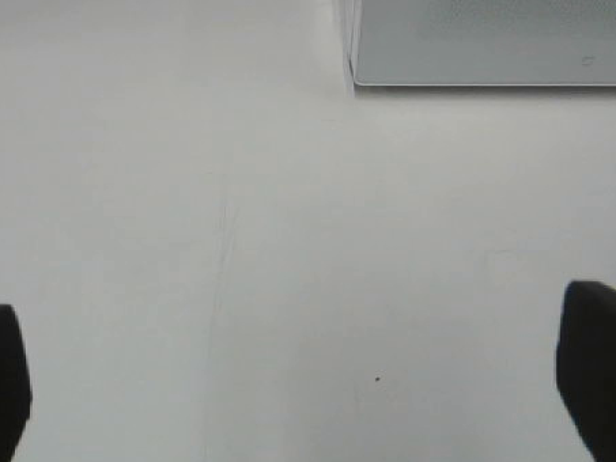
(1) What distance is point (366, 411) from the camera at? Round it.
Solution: 0.37 meters.
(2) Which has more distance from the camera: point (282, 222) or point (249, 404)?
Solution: Point (282, 222).
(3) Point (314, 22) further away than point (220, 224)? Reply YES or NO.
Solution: YES.
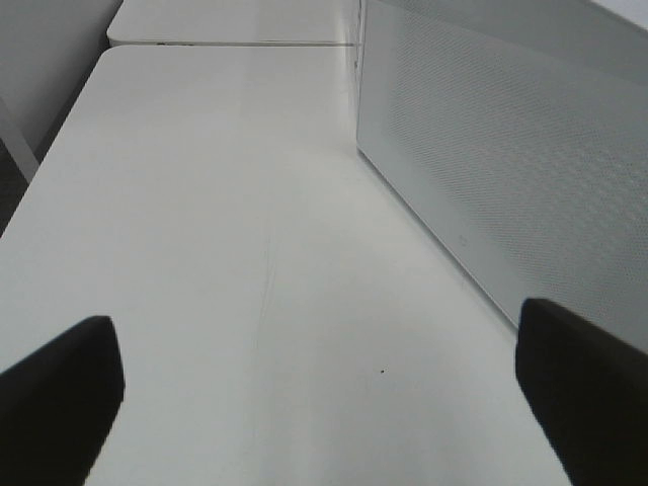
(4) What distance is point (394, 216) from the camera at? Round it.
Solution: 0.48 meters.
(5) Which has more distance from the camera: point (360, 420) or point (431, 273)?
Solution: Point (431, 273).
